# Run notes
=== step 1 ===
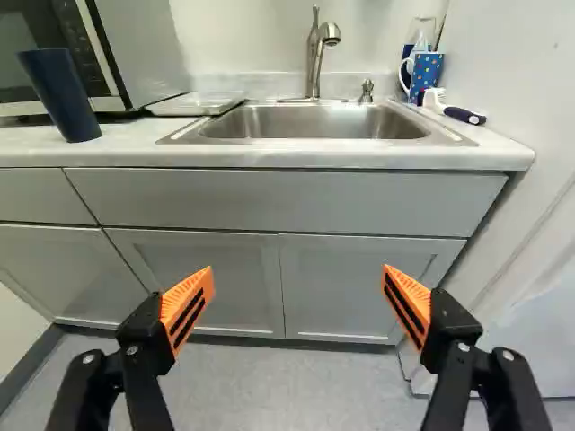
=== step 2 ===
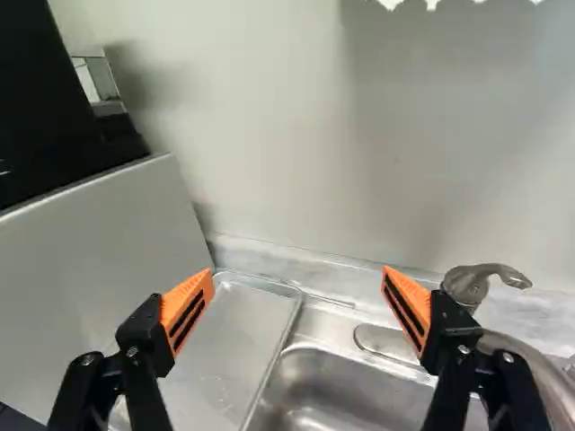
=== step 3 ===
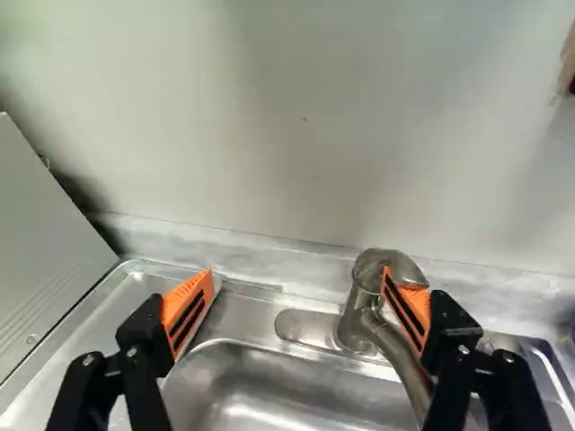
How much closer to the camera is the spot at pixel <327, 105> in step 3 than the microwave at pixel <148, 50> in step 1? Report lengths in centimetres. 33.3 centimetres
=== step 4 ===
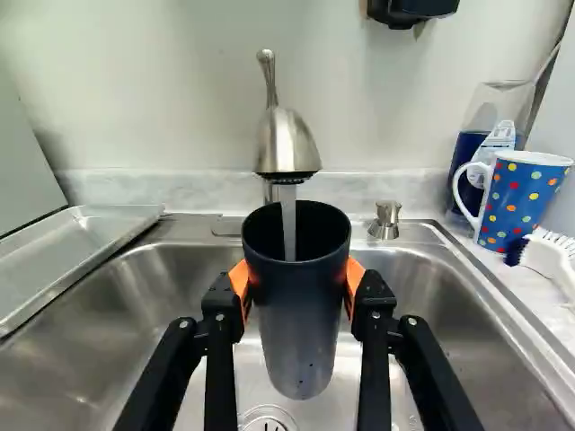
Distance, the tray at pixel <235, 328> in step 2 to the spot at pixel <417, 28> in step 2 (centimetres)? 54.1 centimetres
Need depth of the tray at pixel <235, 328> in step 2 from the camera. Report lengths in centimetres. 42.7 centimetres
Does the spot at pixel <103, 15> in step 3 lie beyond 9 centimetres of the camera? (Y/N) Y
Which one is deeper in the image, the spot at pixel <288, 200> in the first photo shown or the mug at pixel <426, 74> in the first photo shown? the mug at pixel <426, 74> in the first photo shown
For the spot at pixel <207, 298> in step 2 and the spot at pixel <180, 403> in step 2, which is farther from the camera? the spot at pixel <180, 403> in step 2
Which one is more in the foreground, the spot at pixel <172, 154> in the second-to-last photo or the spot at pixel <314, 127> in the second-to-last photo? the spot at pixel <314, 127> in the second-to-last photo
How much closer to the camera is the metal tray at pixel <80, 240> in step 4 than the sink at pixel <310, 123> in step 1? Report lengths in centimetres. 34.2 centimetres
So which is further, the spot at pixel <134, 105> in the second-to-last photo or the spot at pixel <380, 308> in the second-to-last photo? the spot at pixel <134, 105> in the second-to-last photo
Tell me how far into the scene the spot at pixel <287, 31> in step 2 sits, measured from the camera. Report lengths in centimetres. 28.6 centimetres
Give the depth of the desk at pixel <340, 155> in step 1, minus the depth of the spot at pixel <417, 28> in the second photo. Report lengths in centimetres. 13.2 centimetres
